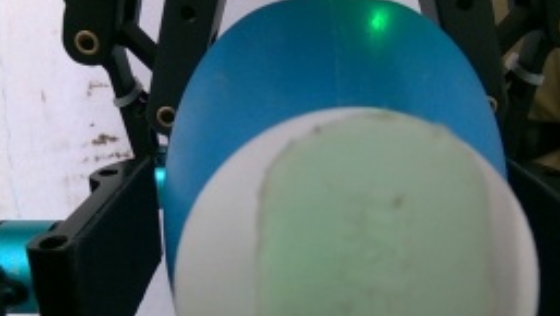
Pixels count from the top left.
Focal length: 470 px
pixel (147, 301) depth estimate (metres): 0.30
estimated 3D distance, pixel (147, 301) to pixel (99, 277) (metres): 0.24
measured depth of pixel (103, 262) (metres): 0.08
